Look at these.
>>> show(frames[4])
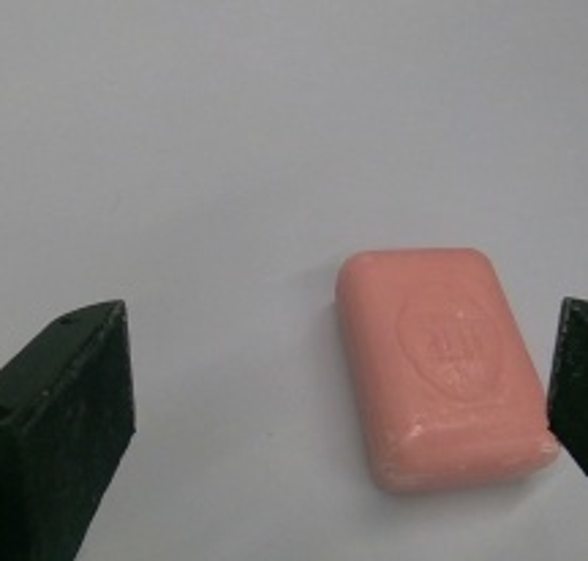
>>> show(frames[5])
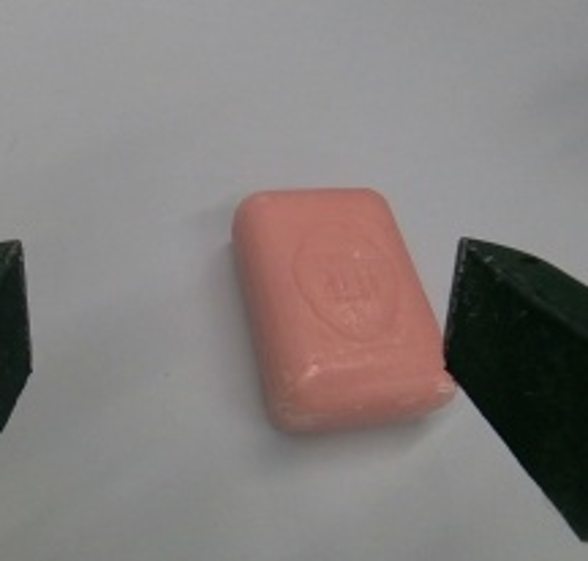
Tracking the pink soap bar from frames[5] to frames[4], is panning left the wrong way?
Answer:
Yes
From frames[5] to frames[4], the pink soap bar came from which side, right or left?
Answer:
Left
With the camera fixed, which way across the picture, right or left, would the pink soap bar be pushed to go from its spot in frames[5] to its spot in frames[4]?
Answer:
Right
